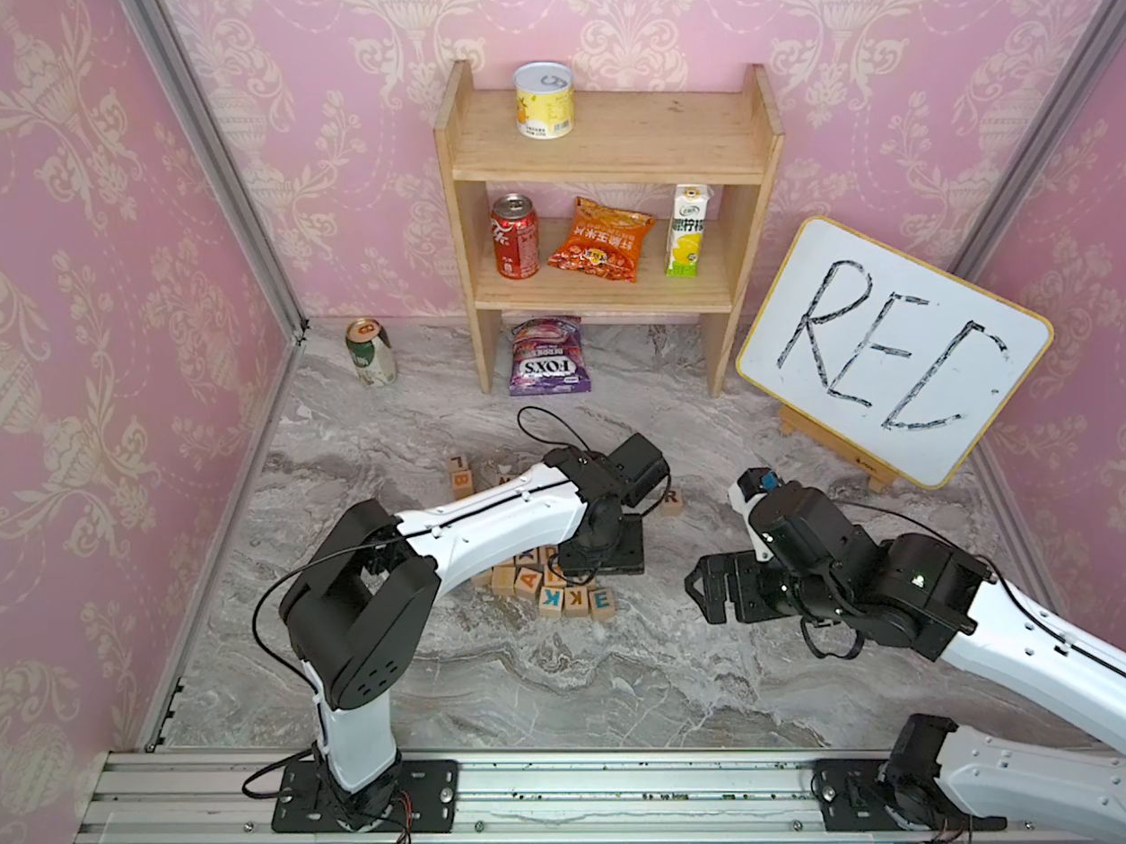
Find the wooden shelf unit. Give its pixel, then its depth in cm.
(731, 140), 84.2 cm
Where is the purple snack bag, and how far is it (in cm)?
(548, 356), 112.8 cm
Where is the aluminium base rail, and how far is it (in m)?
(843, 815), 0.738 m
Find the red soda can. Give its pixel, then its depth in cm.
(515, 221), 91.2 cm
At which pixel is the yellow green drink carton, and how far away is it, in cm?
(691, 204), 89.5 cm
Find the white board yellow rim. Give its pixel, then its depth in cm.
(889, 365), 93.7 cm
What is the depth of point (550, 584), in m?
0.887
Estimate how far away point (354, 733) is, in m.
0.570
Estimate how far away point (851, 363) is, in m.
0.973
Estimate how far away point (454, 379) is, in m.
1.145
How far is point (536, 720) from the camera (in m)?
0.810
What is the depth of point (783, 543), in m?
0.564
